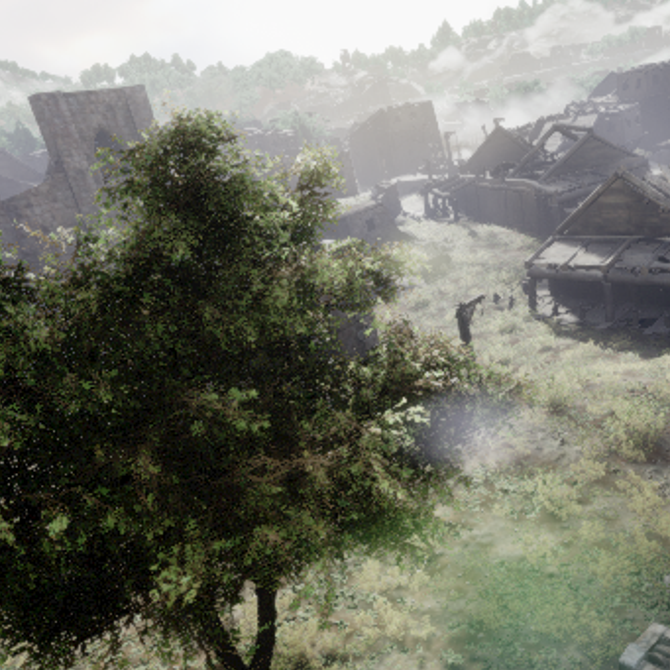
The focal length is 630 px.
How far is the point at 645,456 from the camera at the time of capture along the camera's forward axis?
16.7m

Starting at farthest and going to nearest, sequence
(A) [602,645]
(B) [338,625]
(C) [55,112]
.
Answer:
(C) [55,112], (B) [338,625], (A) [602,645]

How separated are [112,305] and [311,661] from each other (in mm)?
8603

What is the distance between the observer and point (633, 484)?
1566cm

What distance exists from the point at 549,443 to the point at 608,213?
14.9m

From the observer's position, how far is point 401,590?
13.9 metres

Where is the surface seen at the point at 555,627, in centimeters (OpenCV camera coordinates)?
(433, 573, 1176)

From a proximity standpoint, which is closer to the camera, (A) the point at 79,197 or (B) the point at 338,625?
(B) the point at 338,625

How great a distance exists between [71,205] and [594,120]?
149 ft

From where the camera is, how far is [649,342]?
81.4 feet

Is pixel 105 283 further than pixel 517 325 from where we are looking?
No

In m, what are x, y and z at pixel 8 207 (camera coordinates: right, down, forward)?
(-16.34, -6.64, 36.17)

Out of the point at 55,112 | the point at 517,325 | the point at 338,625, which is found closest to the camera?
the point at 338,625

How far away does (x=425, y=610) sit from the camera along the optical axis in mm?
13184

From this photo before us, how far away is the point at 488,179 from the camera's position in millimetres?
47148

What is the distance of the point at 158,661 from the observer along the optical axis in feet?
43.9

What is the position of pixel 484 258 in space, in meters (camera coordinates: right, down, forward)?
(9.52, -4.83, 38.42)

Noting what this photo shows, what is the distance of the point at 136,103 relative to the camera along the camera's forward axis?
39.7 meters

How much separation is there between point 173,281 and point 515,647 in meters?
9.19

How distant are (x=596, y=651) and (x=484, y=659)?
6.92ft

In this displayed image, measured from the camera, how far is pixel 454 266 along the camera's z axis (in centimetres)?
3816

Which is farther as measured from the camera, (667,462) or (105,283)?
(667,462)

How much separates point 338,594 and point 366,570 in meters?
0.78
